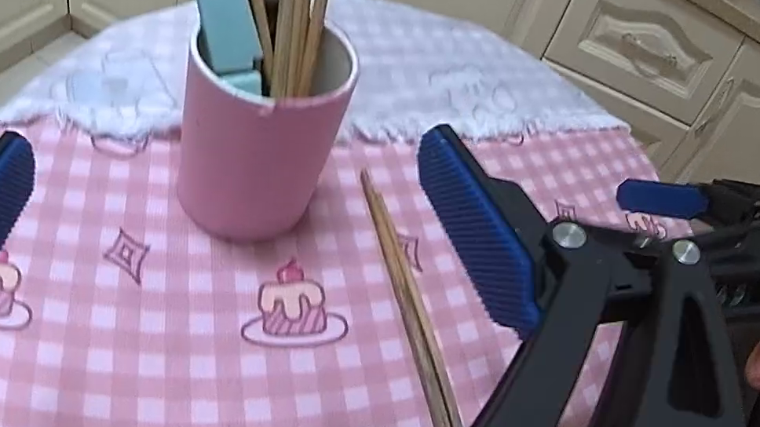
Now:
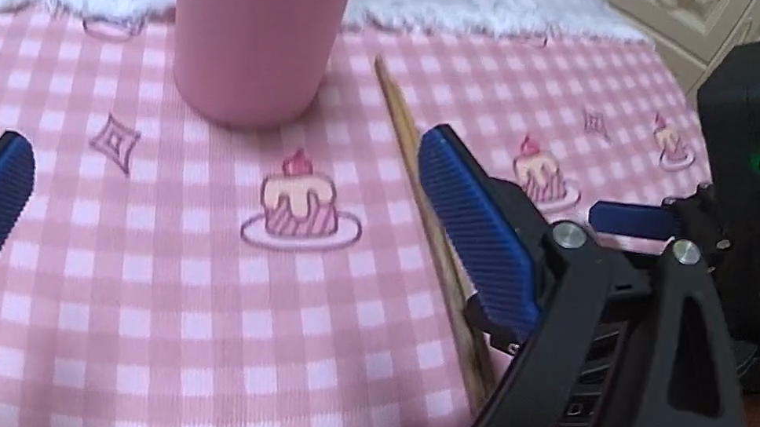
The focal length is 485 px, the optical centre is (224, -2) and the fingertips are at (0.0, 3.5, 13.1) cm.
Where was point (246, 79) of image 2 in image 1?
[245, 204]
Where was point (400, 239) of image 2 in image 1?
[382, 333]
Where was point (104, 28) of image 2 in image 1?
[111, 145]
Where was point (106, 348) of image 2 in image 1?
out of view
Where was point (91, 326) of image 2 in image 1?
[112, 414]
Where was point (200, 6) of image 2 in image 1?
[205, 144]
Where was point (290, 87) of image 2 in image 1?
[283, 210]
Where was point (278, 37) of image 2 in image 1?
[275, 172]
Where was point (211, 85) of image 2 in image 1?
[213, 206]
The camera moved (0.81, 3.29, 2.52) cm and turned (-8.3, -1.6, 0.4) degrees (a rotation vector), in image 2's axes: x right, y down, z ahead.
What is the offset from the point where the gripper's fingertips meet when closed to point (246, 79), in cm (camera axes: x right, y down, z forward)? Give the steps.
In image 1: (245, 204)
Lens distortion: too large to triangulate
Estimated depth: about 21.2 cm
Right of the camera = (x - centre x) * depth / focal length = (246 - 224) * 21.2 / 485 = 1.0 cm
Down from the camera = (y - centre y) * depth / focal length = (79 - (-2)) * 21.2 / 485 = 3.5 cm
Offset = (right, down, depth) - fingertips = (1.0, 3.5, 21.2) - (0.0, 3.5, 13.1) = (1.0, 0.0, 8.1) cm
Between the fingers? no
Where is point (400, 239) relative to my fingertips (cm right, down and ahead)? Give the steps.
In image 1: (382, 333)
Lens distortion: too large to triangulate
Estimated depth: about 19.3 cm
Right of the camera: about 8.1 cm
Down from the camera: about 11.1 cm
Offset = (right, down, depth) - fingertips = (8.1, 11.1, 19.3) - (0.0, 3.5, 13.1) = (8.1, 7.6, 6.2) cm
Between the fingers? no
